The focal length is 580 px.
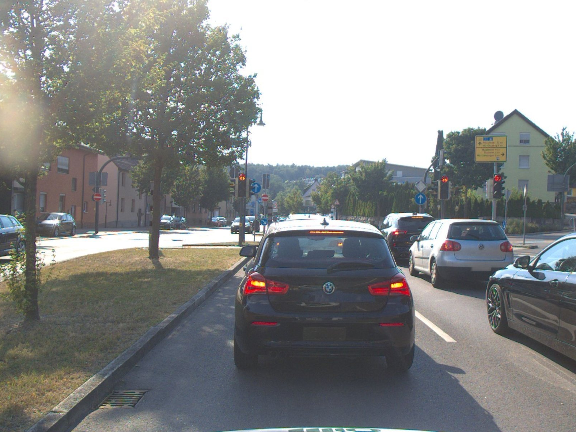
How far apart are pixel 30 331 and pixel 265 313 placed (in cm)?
329

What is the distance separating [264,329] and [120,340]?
7.19 feet

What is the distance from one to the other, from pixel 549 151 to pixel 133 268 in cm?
5383

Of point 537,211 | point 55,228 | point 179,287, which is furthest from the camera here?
point 537,211

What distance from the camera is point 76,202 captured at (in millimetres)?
51793

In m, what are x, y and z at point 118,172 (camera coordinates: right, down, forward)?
(-17.83, -4.35, 61.64)

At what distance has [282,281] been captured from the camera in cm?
513

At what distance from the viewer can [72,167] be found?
1998 inches

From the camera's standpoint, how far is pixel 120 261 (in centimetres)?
1717

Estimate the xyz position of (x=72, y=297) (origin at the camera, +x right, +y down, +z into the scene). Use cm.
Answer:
(-356, 129, 971)

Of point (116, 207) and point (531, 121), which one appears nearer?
point (116, 207)

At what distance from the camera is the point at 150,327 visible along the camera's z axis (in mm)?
7123

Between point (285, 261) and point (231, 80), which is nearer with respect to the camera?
point (285, 261)

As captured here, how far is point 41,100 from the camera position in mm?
7129

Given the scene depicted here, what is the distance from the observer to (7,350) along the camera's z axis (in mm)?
5839

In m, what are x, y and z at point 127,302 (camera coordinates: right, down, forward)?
(-2.47, 1.28, 9.04)

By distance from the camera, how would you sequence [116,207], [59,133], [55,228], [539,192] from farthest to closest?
[539,192], [116,207], [55,228], [59,133]

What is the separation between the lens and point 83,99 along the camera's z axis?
7.42 metres

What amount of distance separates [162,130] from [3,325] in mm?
9131

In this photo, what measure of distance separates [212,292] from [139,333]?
164 inches

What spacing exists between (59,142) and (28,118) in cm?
118

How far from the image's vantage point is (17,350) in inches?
233

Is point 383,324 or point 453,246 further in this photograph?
point 453,246
